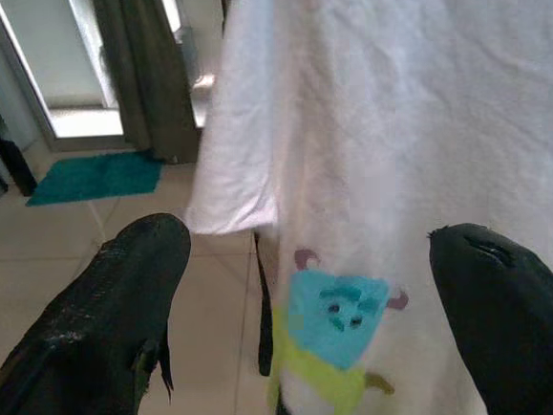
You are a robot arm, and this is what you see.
[request] Give the depth of the surface at 69,308 relative to the camera.
(A) 138 millimetres
(B) 64 millimetres
[reply] (B) 64 millimetres
[request] Give the depth of the surface at 117,298 relative to the camera.
(A) 144 millimetres
(B) 66 millimetres
(C) 30 millimetres
(D) 314 millimetres
[reply] (B) 66 millimetres
[request] Give the depth of the surface at 223,379 relative to the camera.
(A) 1880 millimetres
(B) 931 millimetres
(C) 3796 millimetres
[reply] (B) 931 millimetres
[request] Give the depth of the surface at 110,326 relative to the camera.
(A) 121 millimetres
(B) 63 millimetres
[reply] (B) 63 millimetres
[request] Give the depth of the surface at 246,350 relative to the camera.
(A) 973 millimetres
(B) 2001 millimetres
(C) 4114 millimetres
[reply] (A) 973 millimetres
[request] Give the depth of the surface at 233,376 relative to the camera.
(A) 1751 millimetres
(B) 935 millimetres
[reply] (B) 935 millimetres
[request] how far away is the surface at 158,246 from the camera in this shot
(A) 86 millimetres
(B) 52 millimetres
[reply] (A) 86 millimetres
[request] Any idea how far the surface at 246,350 is from the surface at 223,379?
(A) 159 millimetres
(B) 86 millimetres
(C) 46 millimetres
[reply] (B) 86 millimetres
